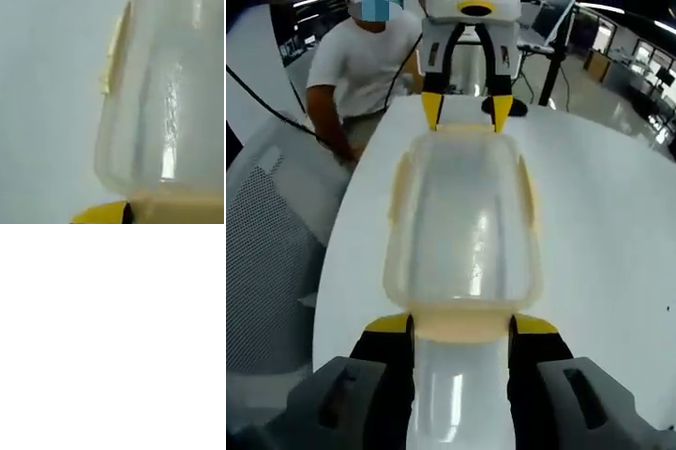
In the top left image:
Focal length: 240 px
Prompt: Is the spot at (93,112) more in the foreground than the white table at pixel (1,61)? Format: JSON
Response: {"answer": true}

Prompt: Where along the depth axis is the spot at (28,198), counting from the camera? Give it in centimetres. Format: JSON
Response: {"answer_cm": 24.9}

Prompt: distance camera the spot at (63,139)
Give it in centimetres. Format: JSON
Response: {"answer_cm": 26.2}

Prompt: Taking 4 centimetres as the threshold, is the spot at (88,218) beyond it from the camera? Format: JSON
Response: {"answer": true}

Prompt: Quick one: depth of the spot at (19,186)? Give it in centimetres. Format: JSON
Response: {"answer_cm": 25.8}

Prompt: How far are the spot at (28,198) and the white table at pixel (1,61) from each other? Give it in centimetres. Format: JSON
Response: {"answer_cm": 20.5}

